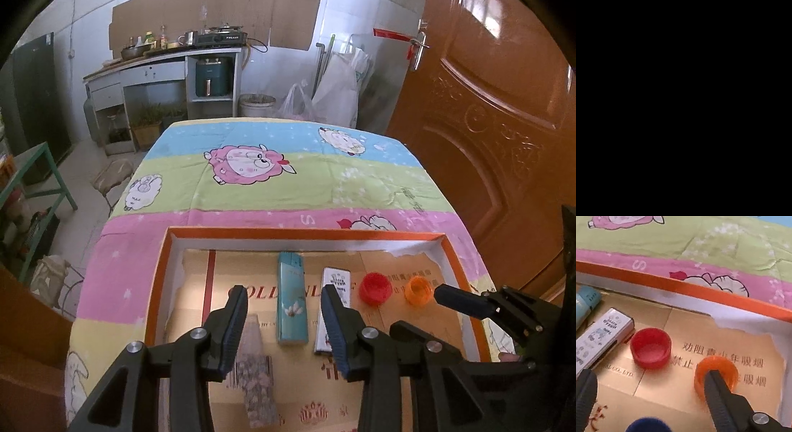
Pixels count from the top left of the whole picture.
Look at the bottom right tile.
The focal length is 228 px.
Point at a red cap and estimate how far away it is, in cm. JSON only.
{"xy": [650, 344], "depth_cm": 17.2}
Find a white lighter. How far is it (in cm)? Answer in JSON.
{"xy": [590, 350], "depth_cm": 16.3}
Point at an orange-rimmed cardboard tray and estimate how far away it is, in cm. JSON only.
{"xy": [656, 279], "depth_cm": 18.2}
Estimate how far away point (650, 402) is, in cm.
14.9
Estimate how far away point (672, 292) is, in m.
0.186
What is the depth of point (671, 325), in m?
0.186
